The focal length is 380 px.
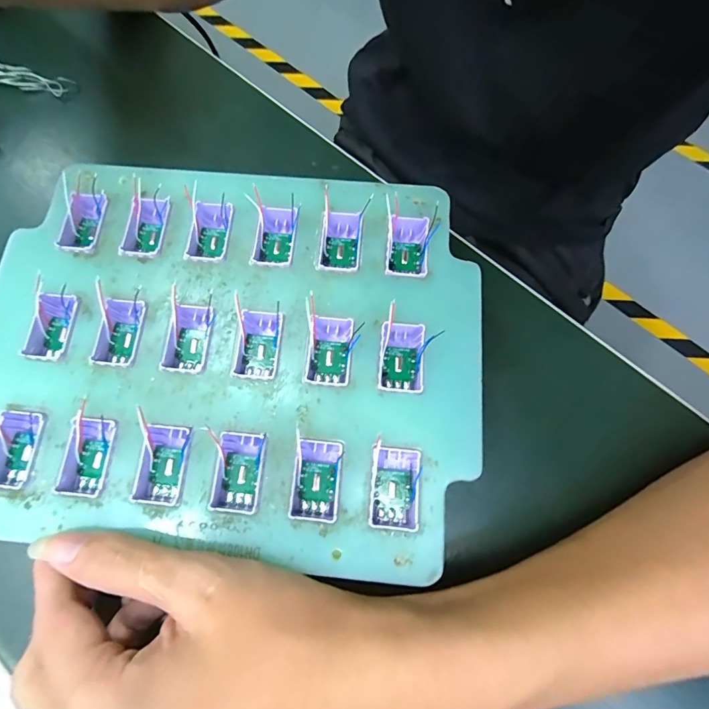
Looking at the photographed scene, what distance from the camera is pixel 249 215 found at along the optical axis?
189 mm

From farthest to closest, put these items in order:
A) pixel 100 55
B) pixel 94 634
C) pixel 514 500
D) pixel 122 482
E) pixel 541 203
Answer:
pixel 541 203 > pixel 100 55 > pixel 514 500 > pixel 122 482 > pixel 94 634

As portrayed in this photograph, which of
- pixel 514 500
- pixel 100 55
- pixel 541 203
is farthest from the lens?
pixel 541 203

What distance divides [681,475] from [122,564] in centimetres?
22.3

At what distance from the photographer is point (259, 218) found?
188 millimetres

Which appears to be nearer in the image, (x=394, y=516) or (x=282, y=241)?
(x=394, y=516)

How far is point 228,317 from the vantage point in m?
0.173

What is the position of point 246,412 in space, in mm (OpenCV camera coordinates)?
(-47, 25, 162)

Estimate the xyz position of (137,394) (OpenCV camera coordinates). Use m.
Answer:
(-0.095, 0.018, 0.161)

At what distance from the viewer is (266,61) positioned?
1.239m

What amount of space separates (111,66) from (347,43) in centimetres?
107.5

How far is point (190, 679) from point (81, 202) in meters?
0.215

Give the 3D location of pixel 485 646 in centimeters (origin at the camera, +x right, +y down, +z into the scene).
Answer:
(4.1, 9.2, 12.2)

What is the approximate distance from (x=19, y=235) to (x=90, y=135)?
115mm

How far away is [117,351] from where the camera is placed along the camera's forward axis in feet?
0.574

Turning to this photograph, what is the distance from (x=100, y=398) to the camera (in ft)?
0.526

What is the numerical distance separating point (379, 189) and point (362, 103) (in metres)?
0.255

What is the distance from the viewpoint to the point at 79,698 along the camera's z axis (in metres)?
0.106

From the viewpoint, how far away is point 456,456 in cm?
15.9

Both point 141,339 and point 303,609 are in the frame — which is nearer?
point 303,609

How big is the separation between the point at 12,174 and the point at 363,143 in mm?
296

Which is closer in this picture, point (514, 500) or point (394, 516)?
point (394, 516)

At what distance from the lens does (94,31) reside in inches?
10.00
